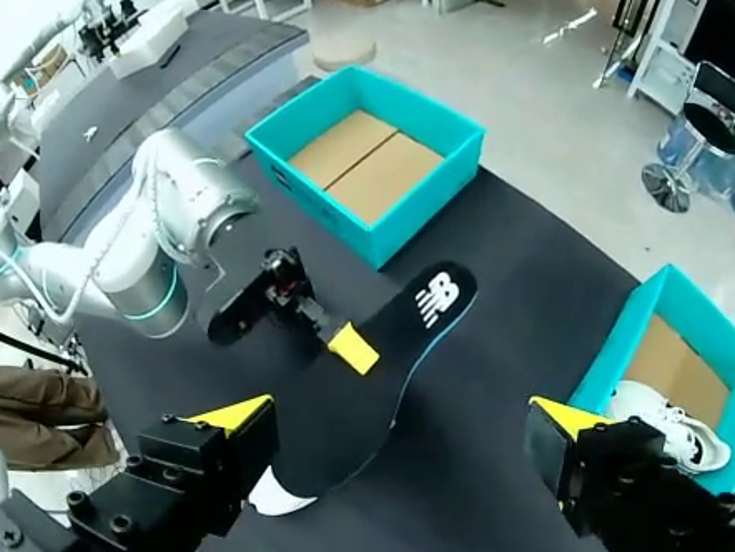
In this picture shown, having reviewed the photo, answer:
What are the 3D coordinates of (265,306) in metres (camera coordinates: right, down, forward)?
(-0.094, 0.028, 0.311)

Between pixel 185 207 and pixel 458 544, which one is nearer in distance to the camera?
pixel 185 207

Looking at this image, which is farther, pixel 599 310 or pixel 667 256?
pixel 667 256

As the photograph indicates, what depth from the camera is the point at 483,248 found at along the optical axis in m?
0.626

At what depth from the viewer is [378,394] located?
0.893ft

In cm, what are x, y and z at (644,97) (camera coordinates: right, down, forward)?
(209.8, -141.4, 180.3)

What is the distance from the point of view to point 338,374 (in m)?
0.282

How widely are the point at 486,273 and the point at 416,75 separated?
1.971 m

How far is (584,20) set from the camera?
2.302m

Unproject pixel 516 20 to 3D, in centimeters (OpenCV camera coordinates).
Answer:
(126.8, -232.0, 231.7)

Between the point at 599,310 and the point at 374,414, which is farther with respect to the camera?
the point at 599,310

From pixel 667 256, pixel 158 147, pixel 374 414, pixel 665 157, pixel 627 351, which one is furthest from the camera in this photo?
pixel 665 157

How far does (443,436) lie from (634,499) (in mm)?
506

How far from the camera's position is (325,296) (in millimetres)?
630

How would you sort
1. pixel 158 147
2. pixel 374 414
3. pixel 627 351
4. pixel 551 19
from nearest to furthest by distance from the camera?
1. pixel 374 414
2. pixel 158 147
3. pixel 627 351
4. pixel 551 19

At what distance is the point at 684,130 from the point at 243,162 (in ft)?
7.591

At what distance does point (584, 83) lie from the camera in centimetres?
189.3

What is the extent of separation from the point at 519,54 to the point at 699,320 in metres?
2.486

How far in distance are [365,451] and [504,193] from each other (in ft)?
1.947

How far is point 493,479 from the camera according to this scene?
46.3 cm

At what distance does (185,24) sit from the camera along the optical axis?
1345 mm

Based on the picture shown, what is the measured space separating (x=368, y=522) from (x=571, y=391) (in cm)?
40.4

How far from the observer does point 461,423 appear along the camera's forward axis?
50.9 cm
